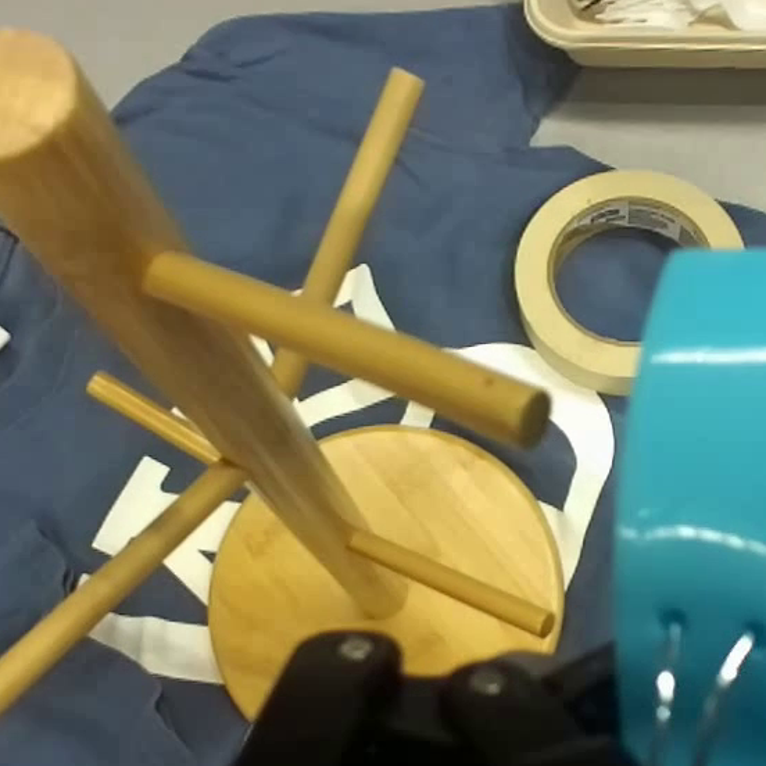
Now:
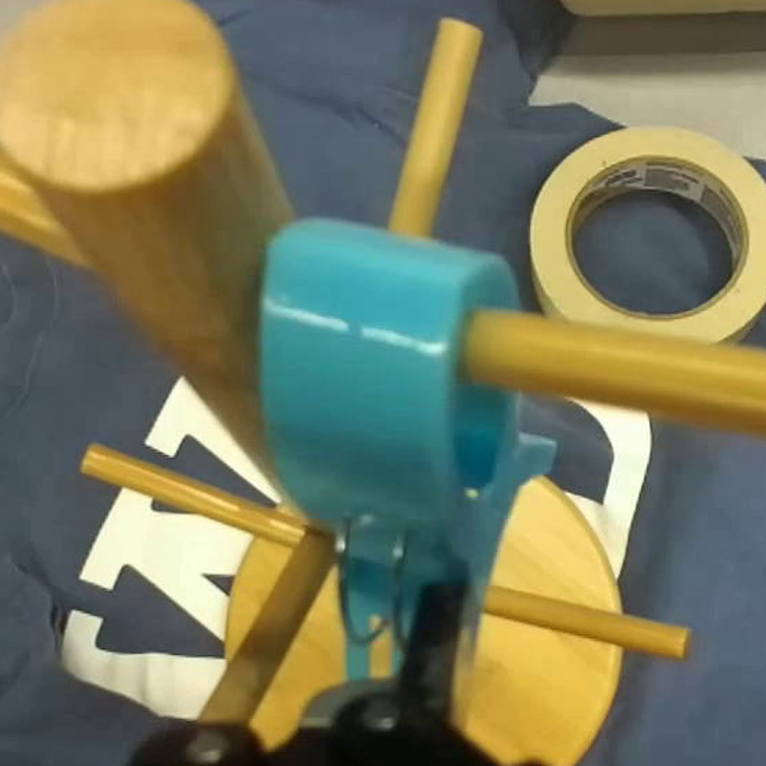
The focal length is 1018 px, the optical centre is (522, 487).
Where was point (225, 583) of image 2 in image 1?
[212, 557]
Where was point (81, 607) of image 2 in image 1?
[90, 571]
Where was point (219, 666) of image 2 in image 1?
[205, 632]
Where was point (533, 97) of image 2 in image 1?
[534, 139]
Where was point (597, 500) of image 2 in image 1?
[559, 507]
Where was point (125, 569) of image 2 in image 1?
[131, 541]
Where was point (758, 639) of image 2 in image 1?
hidden
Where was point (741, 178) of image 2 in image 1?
[712, 220]
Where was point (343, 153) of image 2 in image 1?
hidden
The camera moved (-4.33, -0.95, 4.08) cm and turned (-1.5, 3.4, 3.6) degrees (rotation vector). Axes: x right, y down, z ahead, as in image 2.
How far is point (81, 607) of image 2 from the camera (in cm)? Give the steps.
Match in image 1: (90, 571)
Lens distortion: small
Corrected for the turn = (90, 571) rotated by (1.5, -3.4, -3.6) degrees = (23, 576)
Disparity in x = 23 - 81 = -58 px
Pixels from centre = 23 - 522 = -499 px
Depth = (focal length * move right - pixels from centre * move ahead) / disparity = (1018 * (-4.33) - (-499) * 4.08) / (-58) = (-4407.94 - (-2035.92)) / (-58) = -2372.02 / (-58) = 40.9 cm
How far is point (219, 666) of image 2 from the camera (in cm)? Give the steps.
Match in image 1: (205, 632)
Lens distortion: small
Corrected for the turn = (205, 632) rotated by (1.5, -3.4, -3.6) degrees = (148, 629)
Disparity in x = 148 - 219 = -71 px
Pixels from centre = 148 - 522 = -374 px
Depth = (focal length * move right - pixels from centre * move ahead) / disparity = (1018 * (-4.33) - (-374) * 4.08) / (-71) = (-4407.94 - (-1525.92)) / (-71) = -2882.02 / (-71) = 40.6 cm
